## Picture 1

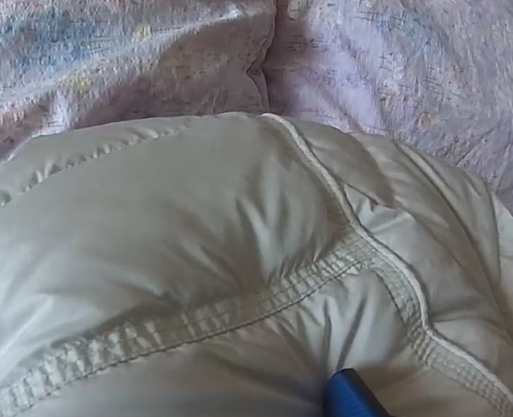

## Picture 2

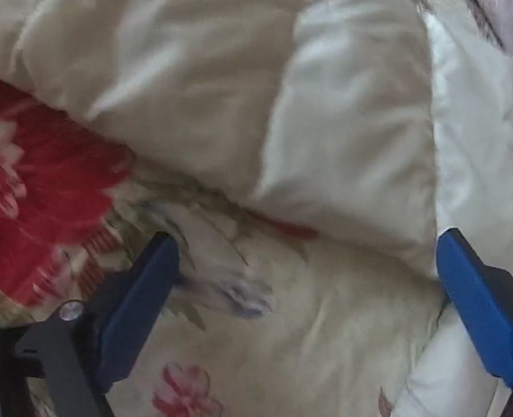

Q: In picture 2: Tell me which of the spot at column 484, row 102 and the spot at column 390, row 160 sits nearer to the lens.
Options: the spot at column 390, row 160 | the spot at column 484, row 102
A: the spot at column 390, row 160
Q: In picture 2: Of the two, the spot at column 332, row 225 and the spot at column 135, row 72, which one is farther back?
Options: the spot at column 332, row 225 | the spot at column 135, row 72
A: the spot at column 332, row 225
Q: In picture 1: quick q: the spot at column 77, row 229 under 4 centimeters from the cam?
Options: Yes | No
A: No
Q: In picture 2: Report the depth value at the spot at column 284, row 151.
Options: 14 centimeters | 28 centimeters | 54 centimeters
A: 14 centimeters
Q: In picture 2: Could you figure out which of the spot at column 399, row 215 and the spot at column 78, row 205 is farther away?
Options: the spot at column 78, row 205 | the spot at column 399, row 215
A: the spot at column 399, row 215
